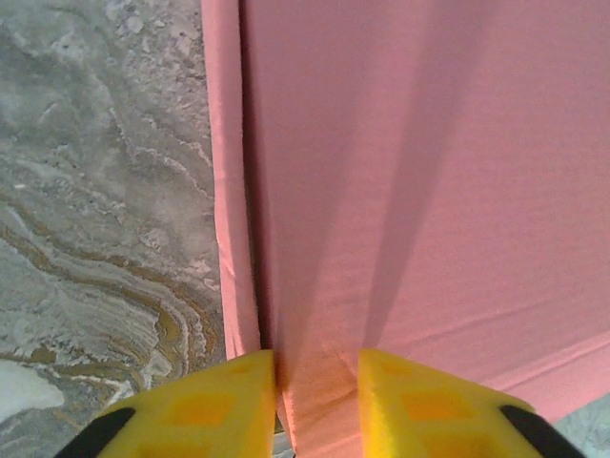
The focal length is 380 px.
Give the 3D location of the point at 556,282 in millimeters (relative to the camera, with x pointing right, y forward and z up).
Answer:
(111, 167, -24)

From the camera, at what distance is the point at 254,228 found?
0.11 m

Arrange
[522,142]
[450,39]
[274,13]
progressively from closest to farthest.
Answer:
1. [274,13]
2. [450,39]
3. [522,142]

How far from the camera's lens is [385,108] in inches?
4.62

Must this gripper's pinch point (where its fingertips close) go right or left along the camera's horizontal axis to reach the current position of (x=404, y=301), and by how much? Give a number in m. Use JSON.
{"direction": "right", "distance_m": 0.031}

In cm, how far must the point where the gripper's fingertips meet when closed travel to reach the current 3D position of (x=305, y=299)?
2.2

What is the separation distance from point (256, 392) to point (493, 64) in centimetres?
13.3

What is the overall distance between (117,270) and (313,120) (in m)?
0.07

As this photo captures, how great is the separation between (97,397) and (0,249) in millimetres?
48

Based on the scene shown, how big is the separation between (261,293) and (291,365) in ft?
0.07

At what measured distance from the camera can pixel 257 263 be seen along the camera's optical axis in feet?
0.35

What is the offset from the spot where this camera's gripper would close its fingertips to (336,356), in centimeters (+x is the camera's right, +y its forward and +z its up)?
(0.7, 2.2, -0.4)

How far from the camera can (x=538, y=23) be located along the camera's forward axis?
0.14m

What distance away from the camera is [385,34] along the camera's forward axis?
11.4cm

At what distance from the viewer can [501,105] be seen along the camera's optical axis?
13.7 centimetres

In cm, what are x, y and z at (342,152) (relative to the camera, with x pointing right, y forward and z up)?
(1.0, 11.3, 2.3)

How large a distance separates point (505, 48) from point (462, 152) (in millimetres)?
42

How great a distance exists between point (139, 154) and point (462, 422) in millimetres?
99

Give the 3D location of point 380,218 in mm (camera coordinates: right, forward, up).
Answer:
(23, 121, 3)

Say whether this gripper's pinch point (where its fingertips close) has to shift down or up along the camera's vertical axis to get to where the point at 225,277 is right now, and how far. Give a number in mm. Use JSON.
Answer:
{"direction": "up", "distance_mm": 20}

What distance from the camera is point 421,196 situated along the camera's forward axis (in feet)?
0.42

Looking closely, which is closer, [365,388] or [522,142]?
[365,388]

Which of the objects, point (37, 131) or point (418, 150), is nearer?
point (37, 131)

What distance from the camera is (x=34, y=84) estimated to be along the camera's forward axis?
0.09 metres

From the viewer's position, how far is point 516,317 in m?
0.16

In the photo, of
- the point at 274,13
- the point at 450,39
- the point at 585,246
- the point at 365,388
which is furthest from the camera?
the point at 585,246

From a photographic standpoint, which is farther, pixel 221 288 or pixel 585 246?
pixel 585 246
